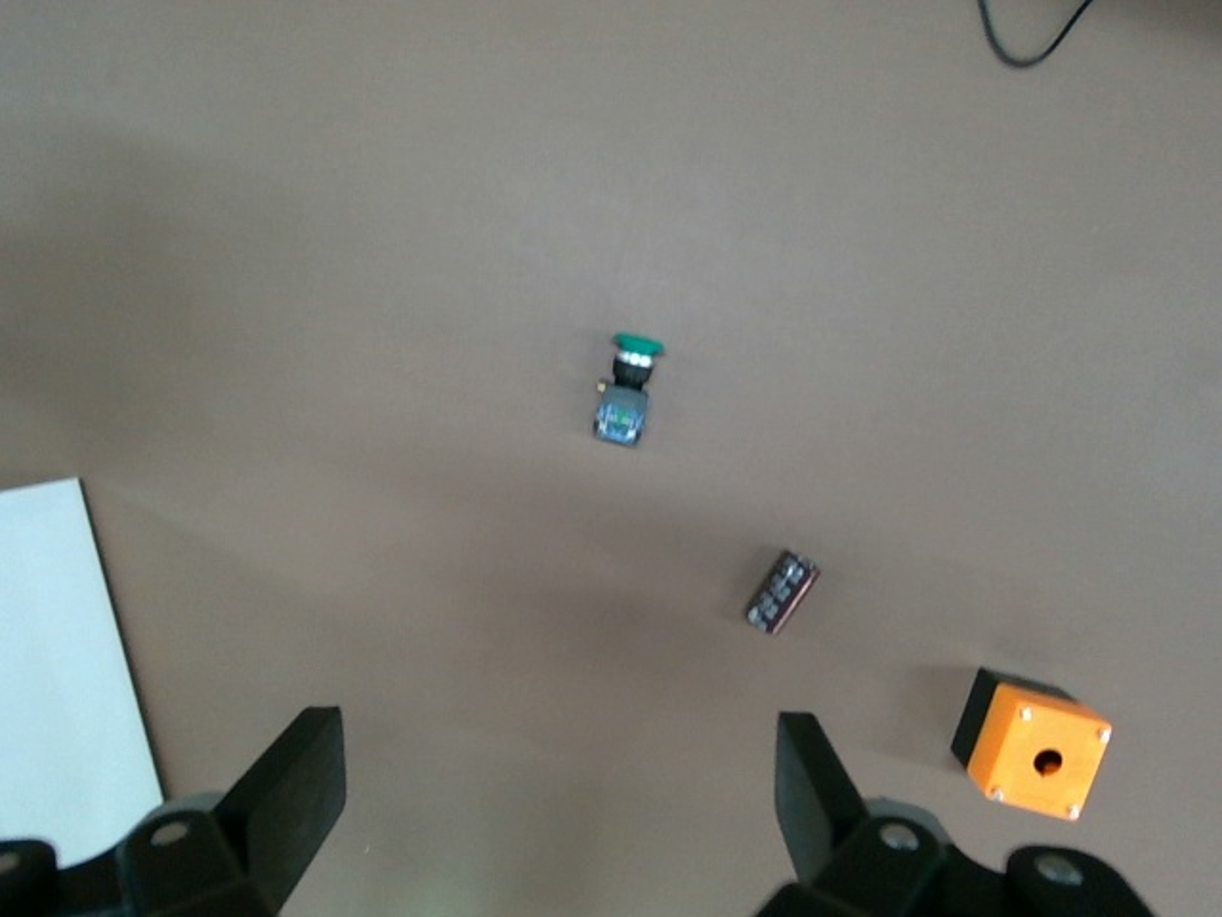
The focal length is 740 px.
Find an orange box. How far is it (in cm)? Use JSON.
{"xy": [1028, 744], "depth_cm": 53.4}
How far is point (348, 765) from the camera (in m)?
0.617
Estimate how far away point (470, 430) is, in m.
0.575
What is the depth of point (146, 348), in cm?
57.4
